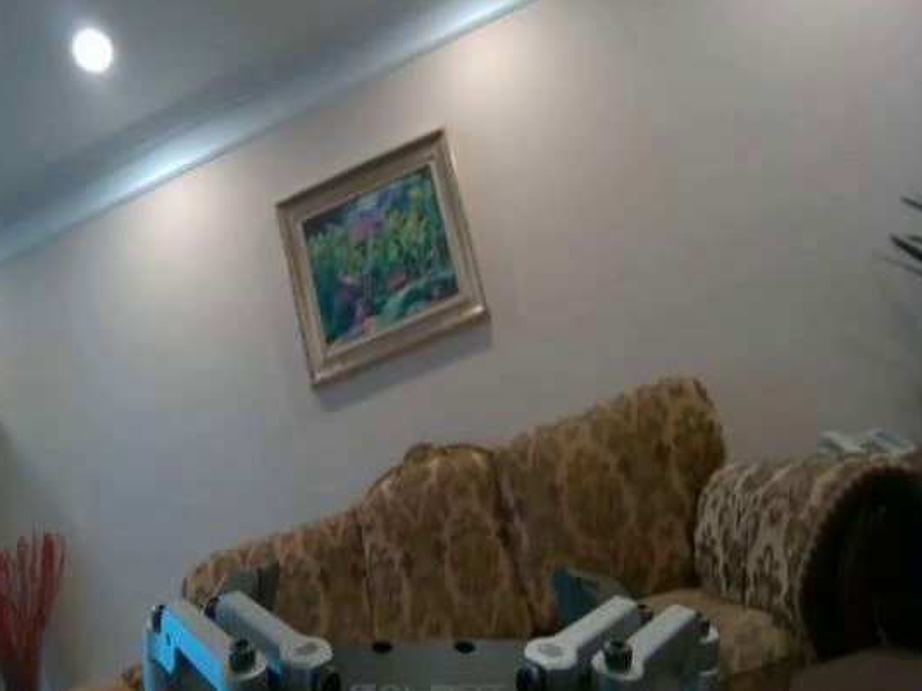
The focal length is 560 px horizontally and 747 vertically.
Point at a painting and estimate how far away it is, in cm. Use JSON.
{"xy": [378, 242], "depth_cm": 242.1}
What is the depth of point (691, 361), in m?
2.190
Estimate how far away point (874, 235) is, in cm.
213.0
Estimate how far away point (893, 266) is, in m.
2.112
